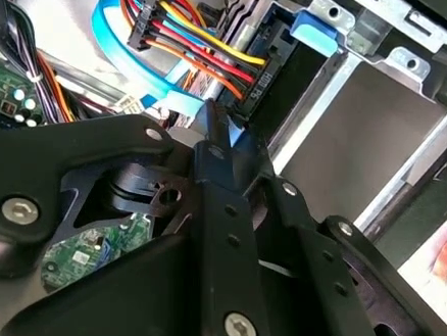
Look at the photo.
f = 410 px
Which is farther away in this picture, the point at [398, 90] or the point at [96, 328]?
point at [398, 90]
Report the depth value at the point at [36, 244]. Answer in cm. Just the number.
6.5
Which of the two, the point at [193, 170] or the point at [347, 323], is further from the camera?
point at [193, 170]
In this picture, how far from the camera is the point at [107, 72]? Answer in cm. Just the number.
30.0
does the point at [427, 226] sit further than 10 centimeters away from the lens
yes
